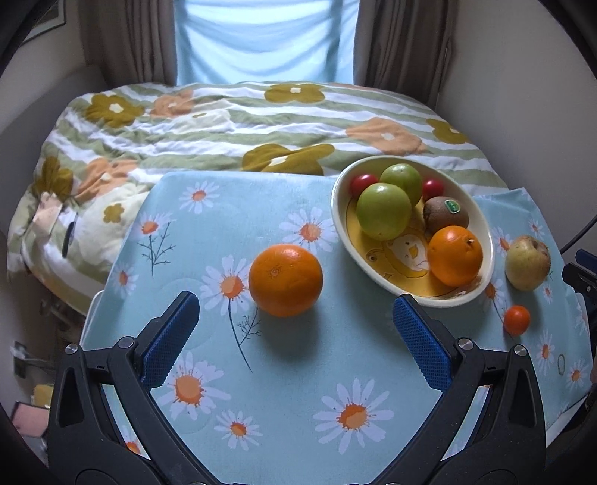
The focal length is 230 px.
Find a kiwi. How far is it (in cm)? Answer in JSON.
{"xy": [442, 213], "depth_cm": 20.7}
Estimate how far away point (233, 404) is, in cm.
13.3
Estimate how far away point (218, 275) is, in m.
0.20
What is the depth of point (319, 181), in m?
0.28
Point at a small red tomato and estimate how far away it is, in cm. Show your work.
Position in the image: (359, 182)
Opposite edges: (350, 192), (373, 174)
Span in the image = √((373 - 350)² + (192 - 174)²) = 29 px
Real span ≈ 3.2 cm
Distance = focal length × real span / span in the image = 230 × 3.2 / 29 = 25.4 cm
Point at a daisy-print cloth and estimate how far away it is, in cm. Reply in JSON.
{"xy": [318, 396], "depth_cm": 14.0}
